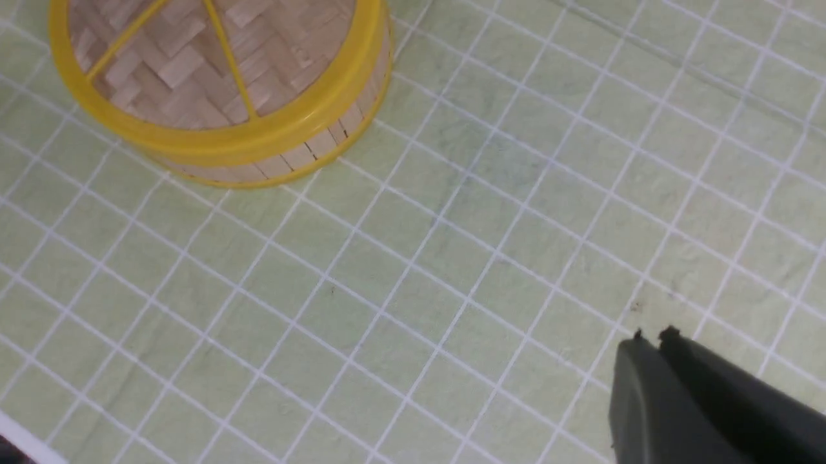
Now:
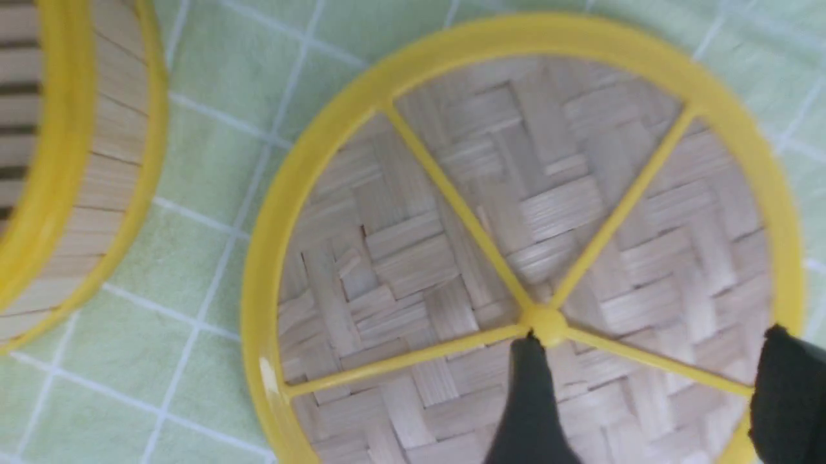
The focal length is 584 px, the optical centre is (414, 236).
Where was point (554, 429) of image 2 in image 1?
on the gripper
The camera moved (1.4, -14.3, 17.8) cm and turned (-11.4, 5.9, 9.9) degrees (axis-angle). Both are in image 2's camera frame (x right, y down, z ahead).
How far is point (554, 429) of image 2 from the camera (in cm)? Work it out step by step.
Match in image 1: it moves with the camera, so can't triangulate
Estimated depth ≈ 9.0 cm
